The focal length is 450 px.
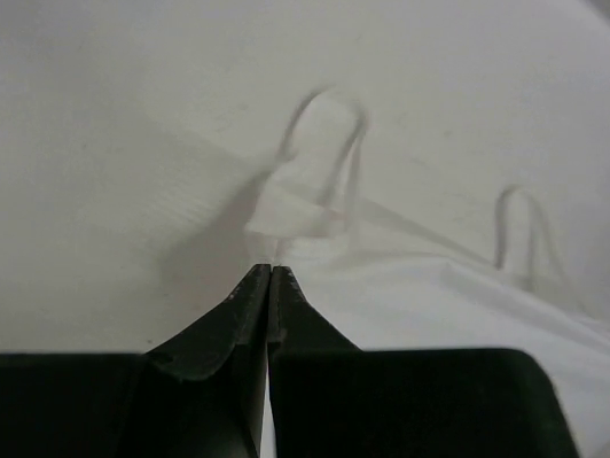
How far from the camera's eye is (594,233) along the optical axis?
0.374 meters

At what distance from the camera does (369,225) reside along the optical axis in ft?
0.910

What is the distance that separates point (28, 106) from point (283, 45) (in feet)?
0.462

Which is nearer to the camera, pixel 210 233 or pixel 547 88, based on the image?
pixel 210 233

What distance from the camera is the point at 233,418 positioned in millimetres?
56

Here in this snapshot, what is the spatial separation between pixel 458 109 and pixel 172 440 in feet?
1.051

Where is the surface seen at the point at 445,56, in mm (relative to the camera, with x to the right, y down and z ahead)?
(99, -121, 318)

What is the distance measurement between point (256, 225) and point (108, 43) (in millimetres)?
119

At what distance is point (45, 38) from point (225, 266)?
141 mm

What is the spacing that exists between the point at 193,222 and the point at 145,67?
8.3cm

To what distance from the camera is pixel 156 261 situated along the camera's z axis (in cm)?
22.0

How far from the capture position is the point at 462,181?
1.033 feet

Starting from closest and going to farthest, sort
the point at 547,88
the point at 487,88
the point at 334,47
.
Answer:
the point at 334,47
the point at 487,88
the point at 547,88

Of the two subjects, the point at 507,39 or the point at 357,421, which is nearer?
the point at 357,421

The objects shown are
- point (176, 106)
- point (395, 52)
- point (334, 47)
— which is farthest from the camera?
point (395, 52)

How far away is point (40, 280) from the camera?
19.7 centimetres

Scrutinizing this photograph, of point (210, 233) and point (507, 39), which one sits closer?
point (210, 233)

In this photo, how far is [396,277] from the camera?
11.07 inches

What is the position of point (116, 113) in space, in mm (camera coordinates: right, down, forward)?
(-94, -58, 217)

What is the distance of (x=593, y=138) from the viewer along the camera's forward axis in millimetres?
386

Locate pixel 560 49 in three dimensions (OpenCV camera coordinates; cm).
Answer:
(21.1, -14.8, 37.7)

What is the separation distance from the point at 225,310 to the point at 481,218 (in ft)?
0.856

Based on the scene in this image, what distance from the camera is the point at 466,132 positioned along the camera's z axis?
0.321 meters
